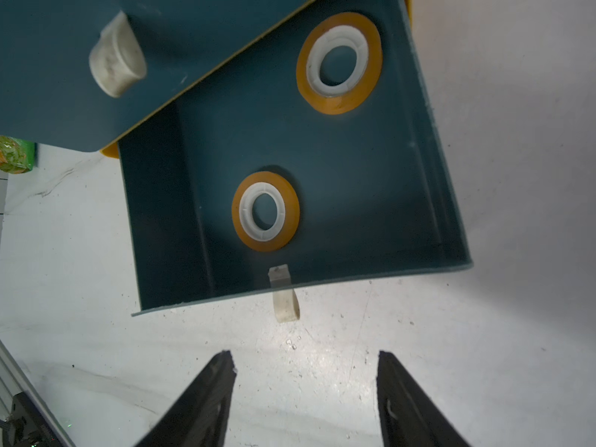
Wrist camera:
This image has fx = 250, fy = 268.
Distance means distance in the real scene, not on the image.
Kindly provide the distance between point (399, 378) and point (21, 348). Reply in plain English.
Looks like 22.5 in.
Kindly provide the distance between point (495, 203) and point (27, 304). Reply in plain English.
Looks like 23.1 in.
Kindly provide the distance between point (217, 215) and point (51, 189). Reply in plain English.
Looks like 12.4 in.
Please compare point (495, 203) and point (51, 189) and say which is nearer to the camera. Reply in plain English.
Point (495, 203), it seems.
